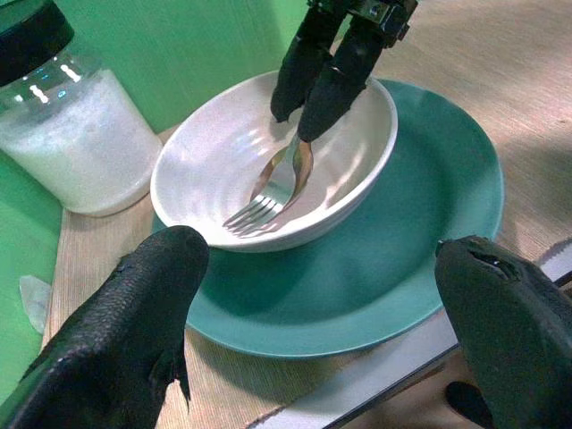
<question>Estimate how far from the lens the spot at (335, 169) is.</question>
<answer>24.6 cm.</answer>
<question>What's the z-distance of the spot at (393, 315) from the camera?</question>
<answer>17.8 cm.</answer>
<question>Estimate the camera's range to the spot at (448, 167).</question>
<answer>22.6 cm.</answer>
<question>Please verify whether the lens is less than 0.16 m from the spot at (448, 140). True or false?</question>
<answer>False.</answer>
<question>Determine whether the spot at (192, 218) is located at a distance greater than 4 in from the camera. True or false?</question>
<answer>True.</answer>
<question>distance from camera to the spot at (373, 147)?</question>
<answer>21.8 cm.</answer>
